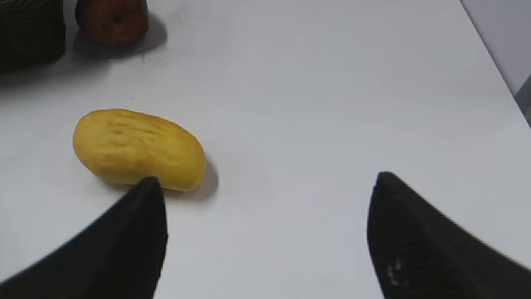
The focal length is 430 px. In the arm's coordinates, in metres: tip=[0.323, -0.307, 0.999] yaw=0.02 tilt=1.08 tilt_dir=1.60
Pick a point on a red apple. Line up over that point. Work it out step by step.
Red apple: pixel (111, 6)
Going straight down, the gripper lands: below the picture
Gap right in the picture ≈ -0.152 m
Gap up in the picture ≈ 0.295 m
Picture right, in the arm's axes = (cos(yaw), sin(yaw)) = (cos(0.02), sin(0.02)) = (1.000, 0.020)
Picture up, in the arm's axes = (-sin(yaw), cos(yaw)) = (-0.020, 1.000)
Move = gap right * picture right + gap up * picture up = -0.152 * (1.000, 0.020) + 0.295 * (-0.020, 1.000) = (-0.158, 0.292) m
Target = tip + move = (0.323, -0.307) + (-0.158, 0.292) = (0.165, -0.015) m
Distance to move = sqrt((-0.158)^2 + 0.292^2) = 0.332 m
Lined up to begin with (within 0.02 m)? 0.332 >= 0.02, so no
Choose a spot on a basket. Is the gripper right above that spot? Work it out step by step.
Basket: pixel (28, 17)
Going straight down, the gripper lands: below the picture
Gap right in the picture ≈ -0.213 m
Gap up in the picture ≈ 0.259 m
Picture right, in the arm's axes = (cos(yaw), sin(yaw)) = (cos(0.02), sin(0.02)) = (1.000, 0.020)
Picture up, in the arm's axes = (-sin(yaw), cos(yaw)) = (-0.020, 1.000)
Move = gap right * picture right + gap up * picture up = -0.213 * (1.000, 0.020) + 0.259 * (-0.020, 1.000) = (-0.218, 0.255) m
Target = tip + move = (0.323, -0.307) + (-0.218, 0.255) = (0.105, -0.052) m
Distance to move = sqrt((-0.218)^2 + 0.255^2) = 0.335 m
Lined up (within 0.02 m)? 0.335 >= 0.02, so no
